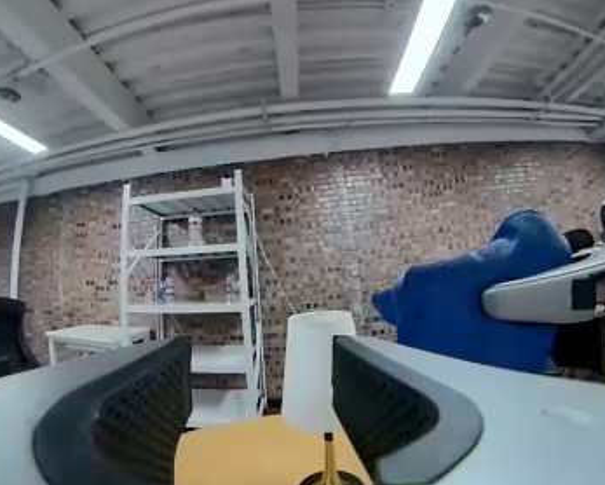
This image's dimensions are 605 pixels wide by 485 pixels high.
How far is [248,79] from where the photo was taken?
2082 mm

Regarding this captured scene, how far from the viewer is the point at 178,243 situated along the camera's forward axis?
240.5cm

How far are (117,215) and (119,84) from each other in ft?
4.511

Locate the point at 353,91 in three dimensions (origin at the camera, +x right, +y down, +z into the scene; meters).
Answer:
(0.556, -1.528, 2.445)

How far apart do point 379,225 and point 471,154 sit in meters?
1.460

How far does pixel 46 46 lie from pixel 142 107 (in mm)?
1286

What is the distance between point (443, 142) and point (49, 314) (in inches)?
194.14

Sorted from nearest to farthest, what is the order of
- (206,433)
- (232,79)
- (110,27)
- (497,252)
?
1. (497,252)
2. (206,433)
3. (110,27)
4. (232,79)

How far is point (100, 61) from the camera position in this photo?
143.2cm

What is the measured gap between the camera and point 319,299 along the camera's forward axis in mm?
2419

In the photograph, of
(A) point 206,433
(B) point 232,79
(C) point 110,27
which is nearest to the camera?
(A) point 206,433

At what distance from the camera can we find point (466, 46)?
5.786 ft

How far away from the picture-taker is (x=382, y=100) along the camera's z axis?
216.0cm

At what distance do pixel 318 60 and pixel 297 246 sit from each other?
5.550 ft

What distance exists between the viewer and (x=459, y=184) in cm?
264.7

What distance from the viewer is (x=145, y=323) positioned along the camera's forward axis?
2281 millimetres

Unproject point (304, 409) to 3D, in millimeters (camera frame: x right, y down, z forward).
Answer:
(9, 266, 391)

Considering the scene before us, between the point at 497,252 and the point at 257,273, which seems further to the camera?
the point at 257,273

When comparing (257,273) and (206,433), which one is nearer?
(206,433)

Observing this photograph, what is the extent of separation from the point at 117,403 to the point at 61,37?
2263mm

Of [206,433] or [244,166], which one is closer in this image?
[206,433]

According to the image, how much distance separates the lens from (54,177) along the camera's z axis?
237.1 centimetres

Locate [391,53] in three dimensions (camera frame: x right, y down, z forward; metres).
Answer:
(0.830, -1.617, 1.937)
